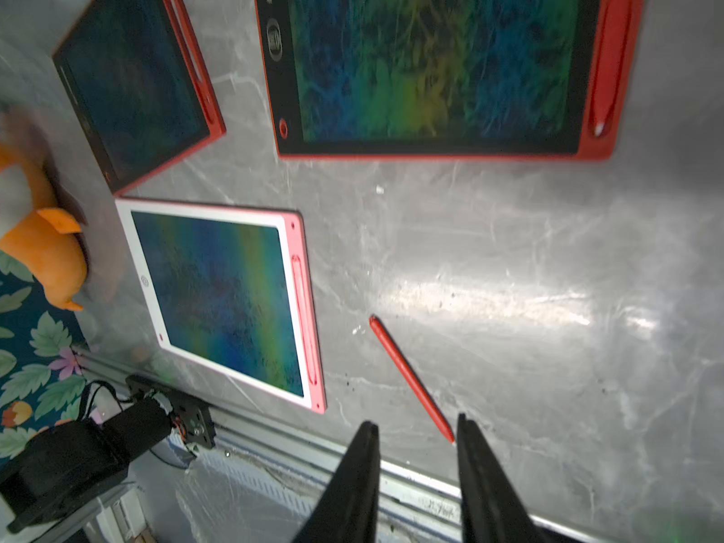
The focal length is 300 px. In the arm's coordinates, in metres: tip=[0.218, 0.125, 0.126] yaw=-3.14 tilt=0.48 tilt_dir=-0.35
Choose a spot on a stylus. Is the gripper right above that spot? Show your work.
Stylus: at (375, 325)
Where the gripper would land: (483, 298)
Offset right in the picture ≈ -0.081 m
Offset up in the picture ≈ -0.036 m
Picture right, in the arm's axes = (cos(yaw), sin(yaw)) = (cos(-3.14), sin(-3.14)) = (-1.000, -0.002)
Picture up, in the arm's axes = (-sin(yaw), cos(yaw)) = (0.002, -1.000)
Move = offset right * picture right + offset up * picture up = -0.081 * (-1.000, -0.002) + (-0.036) * (0.002, -1.000) = (0.081, 0.036) m
New position = tip + move = (0.218, 0.125) + (0.081, 0.036) = (0.299, 0.161) m
Length of the move = sqrt(0.081^2 + 0.036^2) = 0.089 m
Lined up (within 0.02 m)? 0.089 >= 0.02, so no
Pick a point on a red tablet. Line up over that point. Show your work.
Red tablet: at (128, 59)
Where the gripper would land: (483, 298)
Offset right in the picture ≈ -0.338 m
Offset up in the picture ≈ 0.164 m
Picture right, in the arm's axes = (cos(yaw), sin(yaw)) = (cos(-3.14), sin(-3.14)) = (-1.000, -0.002)
Picture up, in the arm's axes = (-sin(yaw), cos(yaw)) = (0.002, -1.000)
Move = offset right * picture right + offset up * picture up = -0.338 * (-1.000, -0.002) + 0.164 * (0.002, -1.000) = (0.338, -0.163) m
New position = tip + move = (0.218, 0.125) + (0.338, -0.163) = (0.556, -0.038) m
Length of the move = sqrt(0.338^2 + (-0.163)^2) = 0.375 m
Lined up to begin with (within 0.02 m)? 0.375 >= 0.02, so no
